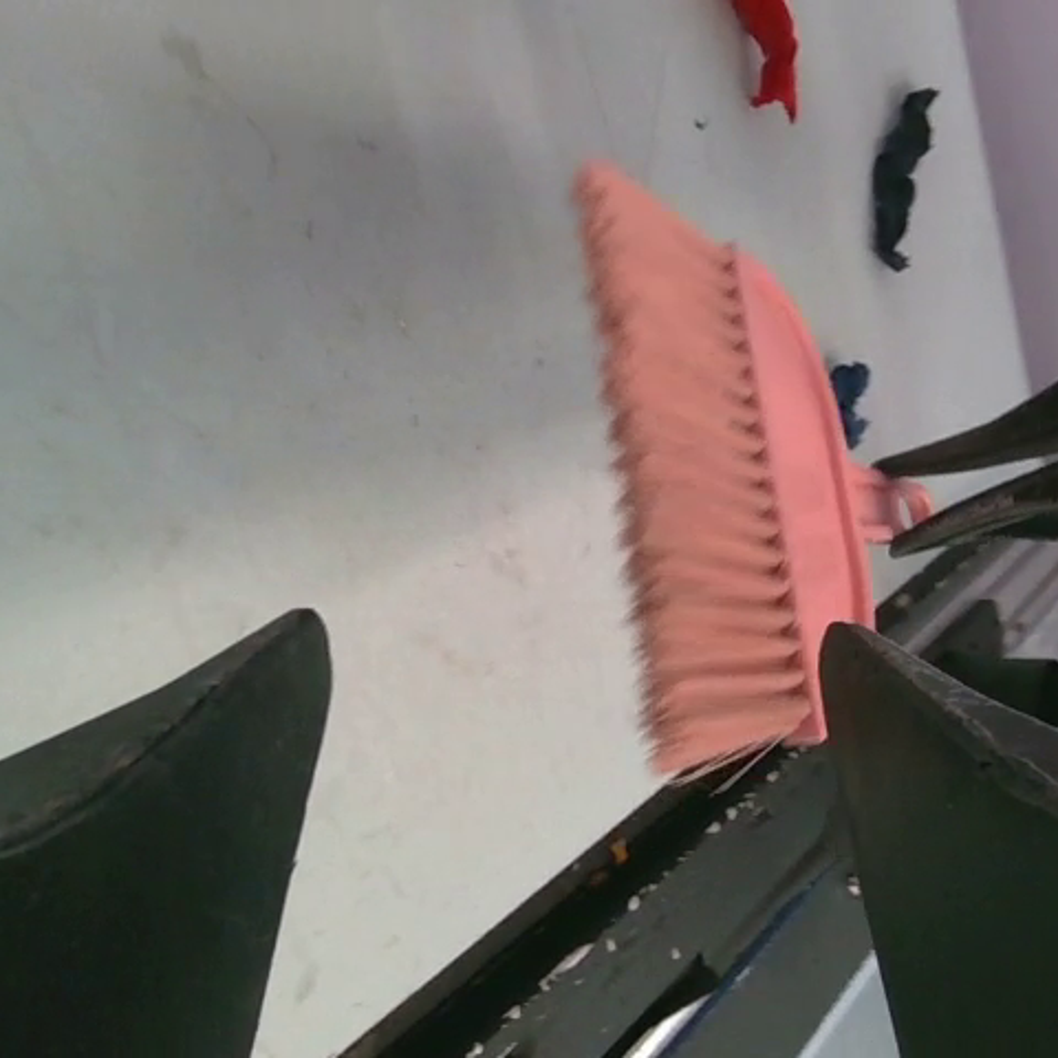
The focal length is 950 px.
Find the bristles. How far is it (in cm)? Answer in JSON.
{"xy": [717, 505], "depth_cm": 20.1}
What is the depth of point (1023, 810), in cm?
8.0
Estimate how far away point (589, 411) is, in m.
0.351
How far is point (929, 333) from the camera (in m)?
0.585
